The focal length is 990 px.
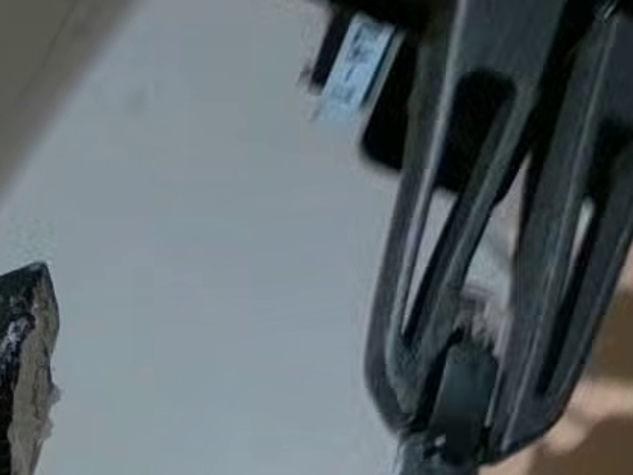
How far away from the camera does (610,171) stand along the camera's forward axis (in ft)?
0.51

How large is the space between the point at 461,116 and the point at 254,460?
0.44 meters

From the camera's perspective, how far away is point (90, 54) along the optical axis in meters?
0.50

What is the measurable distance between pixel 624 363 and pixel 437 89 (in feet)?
1.71

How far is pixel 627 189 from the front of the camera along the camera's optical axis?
0.15 metres

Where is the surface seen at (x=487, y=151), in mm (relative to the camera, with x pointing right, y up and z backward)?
(26, 13, -151)

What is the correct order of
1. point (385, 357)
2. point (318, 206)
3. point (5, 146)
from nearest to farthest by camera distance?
point (385, 357), point (5, 146), point (318, 206)

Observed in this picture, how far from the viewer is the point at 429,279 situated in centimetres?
15.0

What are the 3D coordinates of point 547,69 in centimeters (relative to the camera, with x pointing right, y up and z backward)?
(3.6, 2.6, -15.7)

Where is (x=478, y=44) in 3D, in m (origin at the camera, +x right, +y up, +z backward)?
(0.024, 0.029, -0.152)

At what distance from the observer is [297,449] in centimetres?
57.9

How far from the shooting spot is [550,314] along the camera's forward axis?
0.480 feet

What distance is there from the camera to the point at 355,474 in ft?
1.99

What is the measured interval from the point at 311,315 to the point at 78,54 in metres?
0.20

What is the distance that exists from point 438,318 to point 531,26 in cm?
4.7

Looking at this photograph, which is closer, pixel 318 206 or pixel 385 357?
pixel 385 357

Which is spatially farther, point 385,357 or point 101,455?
point 101,455

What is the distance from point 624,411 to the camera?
60.8 cm

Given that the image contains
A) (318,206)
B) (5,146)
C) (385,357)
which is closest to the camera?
(385,357)

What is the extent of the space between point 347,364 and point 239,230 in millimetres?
112

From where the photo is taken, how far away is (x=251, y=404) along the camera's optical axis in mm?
559

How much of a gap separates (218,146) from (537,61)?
40.1 cm
